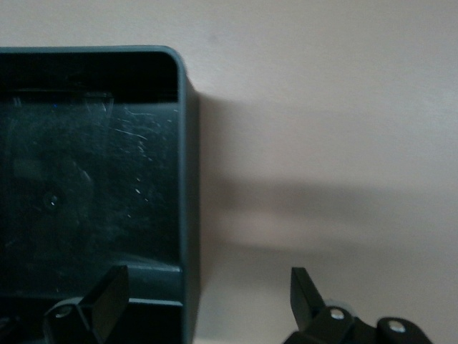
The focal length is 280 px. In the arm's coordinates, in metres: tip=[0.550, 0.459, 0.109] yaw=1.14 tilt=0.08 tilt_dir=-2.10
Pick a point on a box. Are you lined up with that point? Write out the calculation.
Box: at (99, 122)
Where the gripper would land: (228, 220)
Gap right in the picture ~ -0.124 m
Gap up in the picture ~ 0.100 m
Picture right, in the arm's axes = (cos(yaw), sin(yaw)) = (cos(1.14), sin(1.14)) = (0.418, 0.909)
Picture up, in the arm's axes = (-sin(yaw), cos(yaw)) = (-0.909, 0.418)
Move = gap right * picture right + gap up * picture up = -0.124 * (0.418, 0.909) + 0.100 * (-0.909, 0.418) = (-0.143, -0.071) m
Target = tip + move = (0.550, 0.459) + (-0.143, -0.071) = (0.407, 0.388) m
Length of the move = sqrt((-0.143)**2 + (-0.071)**2) = 0.160 m
Lined up (within 0.02 m)? 0.160 >= 0.02, so no
